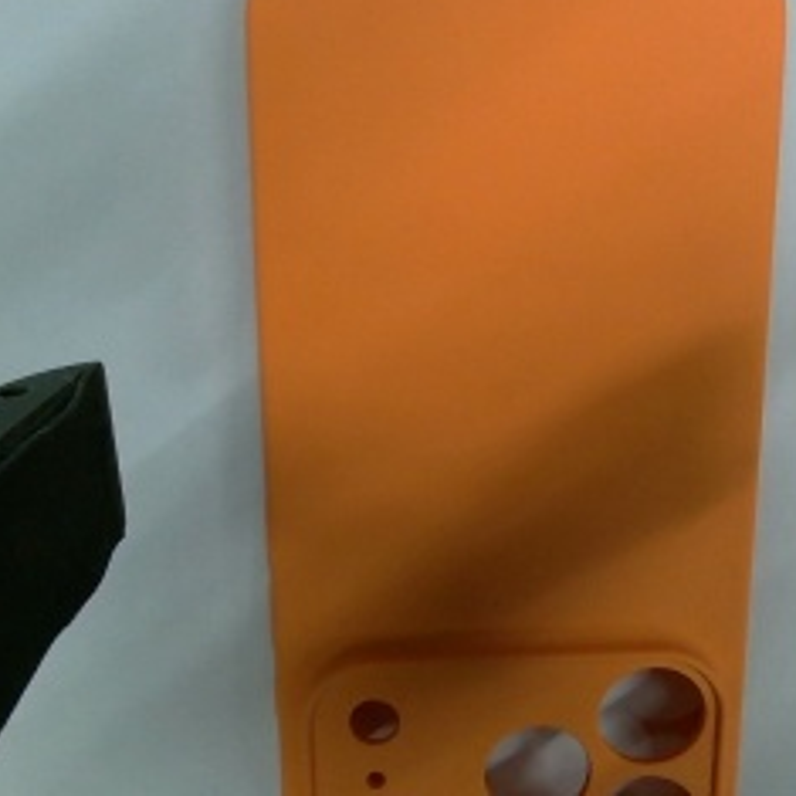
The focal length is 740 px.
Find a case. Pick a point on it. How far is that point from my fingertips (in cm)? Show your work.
Where the fingertips would meet: pixel (495, 403), depth: about 11.2 cm
Case: pixel (519, 323), depth: about 10.8 cm
Forward = object depth - fingertip depth = 10.8 - 11.2 = -0.4 cm
Right of the fingertips: about 0.3 cm
Down from the fingertips: about -1.2 cm
Straight-line distance = sqrt(forward^2 + right^2 + down^2) = sqrt((-0.4)^2 + 0.3^2 + (-1.2)^2) = 1.3 cm
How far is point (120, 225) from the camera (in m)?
0.114
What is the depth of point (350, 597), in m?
0.114
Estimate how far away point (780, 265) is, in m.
0.118
